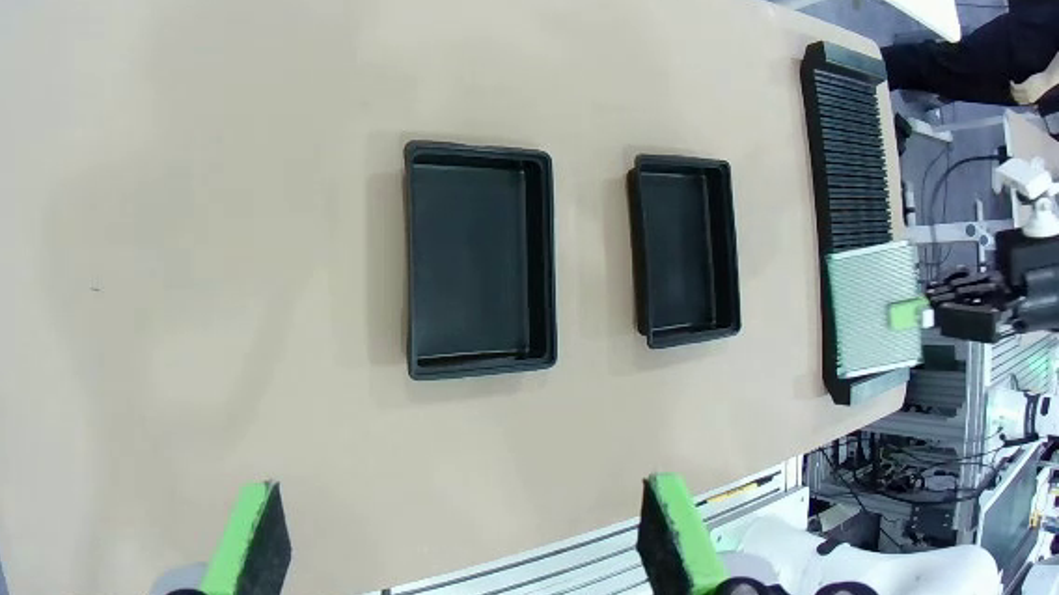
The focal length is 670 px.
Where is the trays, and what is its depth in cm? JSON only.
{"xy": [481, 260], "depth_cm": 58.5}
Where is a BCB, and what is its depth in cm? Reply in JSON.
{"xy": [873, 308], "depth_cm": 51.2}
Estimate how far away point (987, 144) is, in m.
3.121
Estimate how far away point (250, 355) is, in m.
0.498
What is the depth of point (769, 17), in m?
0.767
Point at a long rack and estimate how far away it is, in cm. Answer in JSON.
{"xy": [845, 183], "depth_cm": 80.0}
